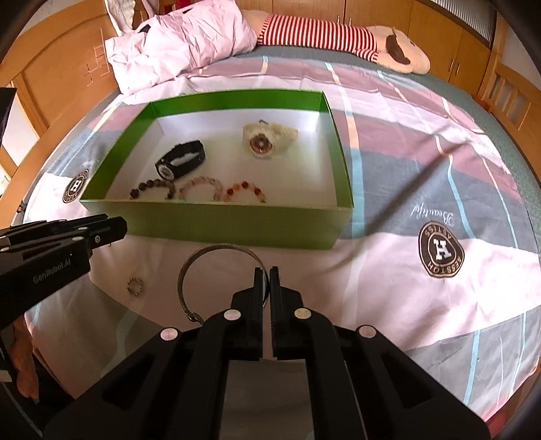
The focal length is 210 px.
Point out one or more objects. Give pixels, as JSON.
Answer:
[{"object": "small beaded ring", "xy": [135, 287]}, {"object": "thin metal bangle", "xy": [189, 267]}]

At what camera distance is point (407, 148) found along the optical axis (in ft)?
0.956

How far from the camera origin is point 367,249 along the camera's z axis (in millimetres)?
190

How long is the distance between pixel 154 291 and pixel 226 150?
0.211 meters

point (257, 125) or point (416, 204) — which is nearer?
point (416, 204)

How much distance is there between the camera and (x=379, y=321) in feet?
0.538

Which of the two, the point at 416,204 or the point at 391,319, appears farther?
the point at 416,204

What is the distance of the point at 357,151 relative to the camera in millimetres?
284

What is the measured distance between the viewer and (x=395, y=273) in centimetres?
18.8

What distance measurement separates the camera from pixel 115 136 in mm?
350

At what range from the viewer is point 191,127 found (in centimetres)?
31.2

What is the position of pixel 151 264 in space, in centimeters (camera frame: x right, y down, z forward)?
(-12.6, 4.8, 20.1)

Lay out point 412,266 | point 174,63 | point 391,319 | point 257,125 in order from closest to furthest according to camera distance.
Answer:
1. point 391,319
2. point 412,266
3. point 257,125
4. point 174,63

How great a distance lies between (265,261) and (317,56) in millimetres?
799

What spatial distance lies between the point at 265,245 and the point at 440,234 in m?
0.232

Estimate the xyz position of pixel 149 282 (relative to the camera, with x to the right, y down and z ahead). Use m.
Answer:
(-0.125, 0.066, 0.190)

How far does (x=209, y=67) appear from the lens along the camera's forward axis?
1.748 ft

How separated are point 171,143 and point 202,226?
21.3cm
